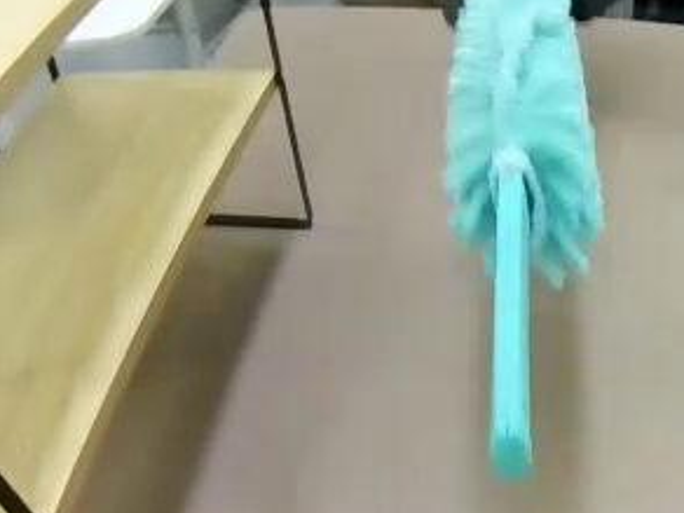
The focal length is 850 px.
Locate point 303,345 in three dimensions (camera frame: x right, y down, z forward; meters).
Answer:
(-0.030, 0.068, 0.657)

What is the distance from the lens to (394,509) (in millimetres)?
542

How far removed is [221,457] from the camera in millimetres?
592

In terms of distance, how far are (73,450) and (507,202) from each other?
250mm

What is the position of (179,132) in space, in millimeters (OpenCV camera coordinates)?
(-118, -90, 605)

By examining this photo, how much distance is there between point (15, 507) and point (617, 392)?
416 millimetres

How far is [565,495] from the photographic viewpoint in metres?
0.529

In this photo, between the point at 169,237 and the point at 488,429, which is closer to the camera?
the point at 169,237

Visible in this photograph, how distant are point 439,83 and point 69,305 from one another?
526mm

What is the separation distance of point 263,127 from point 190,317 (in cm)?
26.0

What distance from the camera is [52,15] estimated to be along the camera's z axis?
365 mm

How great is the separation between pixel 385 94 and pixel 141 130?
346mm

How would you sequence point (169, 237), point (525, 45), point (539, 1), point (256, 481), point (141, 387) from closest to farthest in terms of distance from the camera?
point (525, 45) → point (539, 1) → point (169, 237) → point (256, 481) → point (141, 387)

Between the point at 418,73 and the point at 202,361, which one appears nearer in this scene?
the point at 202,361

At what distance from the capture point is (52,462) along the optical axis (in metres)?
0.413

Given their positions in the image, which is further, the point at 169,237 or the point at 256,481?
the point at 256,481

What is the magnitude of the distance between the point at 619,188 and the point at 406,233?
0.198m

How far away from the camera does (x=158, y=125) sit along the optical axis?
0.615 meters

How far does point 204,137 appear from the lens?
59.5 centimetres

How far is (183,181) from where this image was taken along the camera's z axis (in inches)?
22.10

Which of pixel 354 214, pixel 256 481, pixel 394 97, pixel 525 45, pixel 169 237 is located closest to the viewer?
pixel 525 45

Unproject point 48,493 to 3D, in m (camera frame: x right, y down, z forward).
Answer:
(-0.150, 0.114, 0.400)

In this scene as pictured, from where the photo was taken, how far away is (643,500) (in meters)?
0.517
